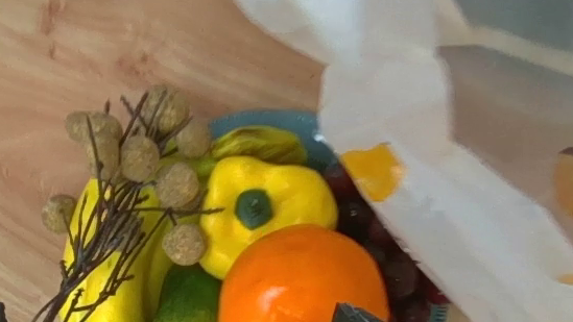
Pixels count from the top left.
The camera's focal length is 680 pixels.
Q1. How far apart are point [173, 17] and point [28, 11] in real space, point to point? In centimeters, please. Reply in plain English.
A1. Looks like 12.4 cm.

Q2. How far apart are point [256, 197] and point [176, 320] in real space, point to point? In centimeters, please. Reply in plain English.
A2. Looks like 7.8 cm.

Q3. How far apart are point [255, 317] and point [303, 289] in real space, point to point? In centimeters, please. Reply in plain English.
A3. Looks like 2.5 cm.

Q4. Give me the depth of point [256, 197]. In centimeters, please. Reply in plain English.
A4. 35.2 cm, roughly.

